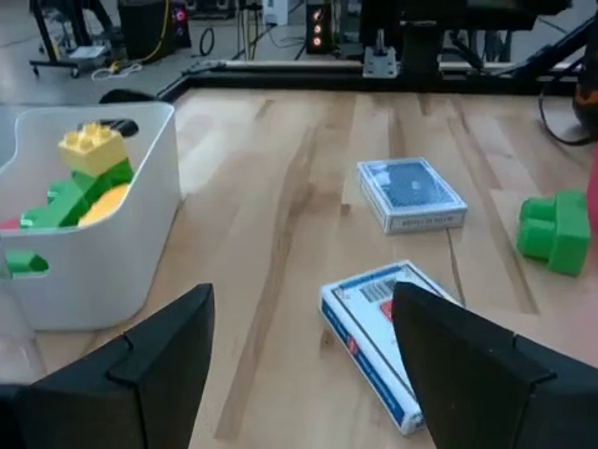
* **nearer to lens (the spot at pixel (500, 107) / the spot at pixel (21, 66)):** The spot at pixel (500, 107)
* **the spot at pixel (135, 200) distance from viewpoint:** 237 mm
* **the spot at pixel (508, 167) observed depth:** 417 mm
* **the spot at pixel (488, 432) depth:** 69 mm
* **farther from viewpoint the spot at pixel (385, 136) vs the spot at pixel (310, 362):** The spot at pixel (385, 136)
